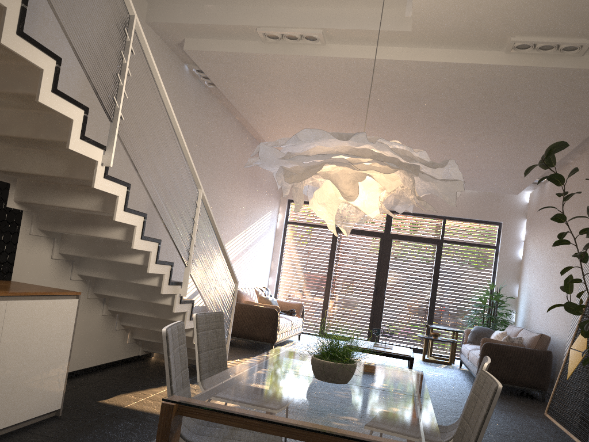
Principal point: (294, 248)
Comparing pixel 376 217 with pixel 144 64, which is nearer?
pixel 376 217

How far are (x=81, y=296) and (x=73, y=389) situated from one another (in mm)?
840

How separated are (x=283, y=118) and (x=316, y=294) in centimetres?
492

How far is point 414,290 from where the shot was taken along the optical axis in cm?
1080

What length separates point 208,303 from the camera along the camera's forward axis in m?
5.24

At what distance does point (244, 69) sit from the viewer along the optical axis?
5.68m

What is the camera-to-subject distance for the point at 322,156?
7.51ft

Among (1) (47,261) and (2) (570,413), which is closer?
(1) (47,261)

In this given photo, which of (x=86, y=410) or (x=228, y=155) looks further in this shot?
(x=228, y=155)

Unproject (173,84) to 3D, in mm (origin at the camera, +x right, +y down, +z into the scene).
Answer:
(-1400, -1903, 5888)

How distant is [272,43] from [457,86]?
6.46ft

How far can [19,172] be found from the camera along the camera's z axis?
339cm

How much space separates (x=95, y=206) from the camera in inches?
141

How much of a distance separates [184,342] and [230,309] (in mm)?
3422

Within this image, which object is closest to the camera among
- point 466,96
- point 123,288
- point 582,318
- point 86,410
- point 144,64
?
point 144,64

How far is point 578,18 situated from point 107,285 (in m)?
4.62

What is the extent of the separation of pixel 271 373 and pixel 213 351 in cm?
74

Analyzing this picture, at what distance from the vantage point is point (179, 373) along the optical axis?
2.39 m

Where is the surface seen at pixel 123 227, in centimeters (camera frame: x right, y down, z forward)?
(-129, -16, 385)

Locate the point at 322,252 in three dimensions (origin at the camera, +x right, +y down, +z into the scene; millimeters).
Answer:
(630, 73, 11271)

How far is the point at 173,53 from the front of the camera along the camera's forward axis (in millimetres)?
5809

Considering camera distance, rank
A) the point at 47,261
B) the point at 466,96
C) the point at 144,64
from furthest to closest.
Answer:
the point at 466,96 > the point at 47,261 > the point at 144,64

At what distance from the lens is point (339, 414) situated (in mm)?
1964
